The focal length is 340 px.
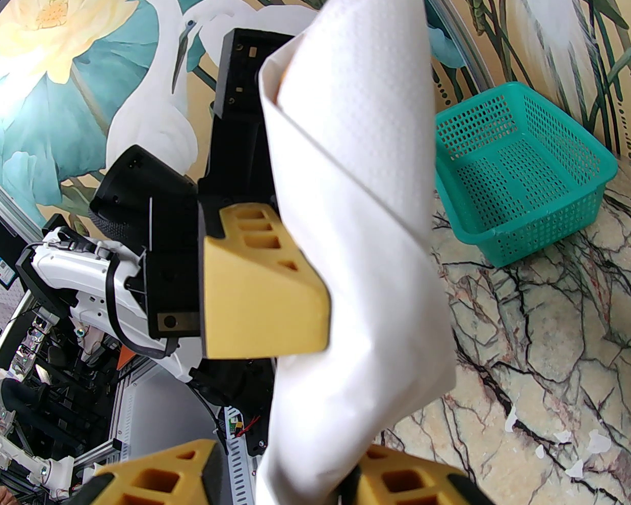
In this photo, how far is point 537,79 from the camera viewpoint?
1.595 feet

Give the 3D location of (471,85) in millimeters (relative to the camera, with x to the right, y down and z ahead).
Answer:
(378, -391, 669)

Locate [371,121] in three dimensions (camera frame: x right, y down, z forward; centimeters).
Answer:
(1.1, -2.5, 6.2)

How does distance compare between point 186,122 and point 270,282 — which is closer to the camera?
point 270,282

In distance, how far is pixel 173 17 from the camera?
464 mm

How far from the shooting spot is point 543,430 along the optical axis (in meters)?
0.253

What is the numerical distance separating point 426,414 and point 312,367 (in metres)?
0.350

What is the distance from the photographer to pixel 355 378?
0.064 metres

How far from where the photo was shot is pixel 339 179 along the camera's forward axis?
0.065 m

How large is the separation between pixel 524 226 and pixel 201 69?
57.1 centimetres

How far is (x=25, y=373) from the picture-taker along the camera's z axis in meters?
2.004

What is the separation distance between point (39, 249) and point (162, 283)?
0.278m

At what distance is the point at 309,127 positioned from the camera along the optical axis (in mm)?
69

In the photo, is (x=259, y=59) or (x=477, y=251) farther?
(x=477, y=251)

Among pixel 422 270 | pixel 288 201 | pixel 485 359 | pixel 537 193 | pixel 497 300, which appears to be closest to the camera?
pixel 422 270

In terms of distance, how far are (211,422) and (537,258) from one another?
599 mm

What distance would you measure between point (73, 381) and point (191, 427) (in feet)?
10.035

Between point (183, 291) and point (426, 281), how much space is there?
110mm

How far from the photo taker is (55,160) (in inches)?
20.53

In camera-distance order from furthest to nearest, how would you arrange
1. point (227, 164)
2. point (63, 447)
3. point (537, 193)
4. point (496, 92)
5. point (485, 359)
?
point (63, 447) → point (496, 92) → point (537, 193) → point (485, 359) → point (227, 164)

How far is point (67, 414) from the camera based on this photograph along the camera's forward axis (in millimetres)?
2103

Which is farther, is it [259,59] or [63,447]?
[63,447]

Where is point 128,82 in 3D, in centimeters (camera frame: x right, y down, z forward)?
(-33.8, -32.1, 50.2)
